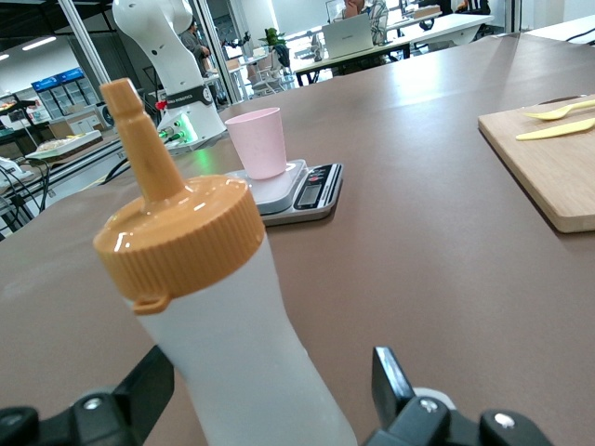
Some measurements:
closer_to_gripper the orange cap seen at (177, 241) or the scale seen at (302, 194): orange cap
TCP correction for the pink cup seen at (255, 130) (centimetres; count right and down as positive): (-4.3, -14.4)
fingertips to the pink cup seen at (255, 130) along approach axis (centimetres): 30.9
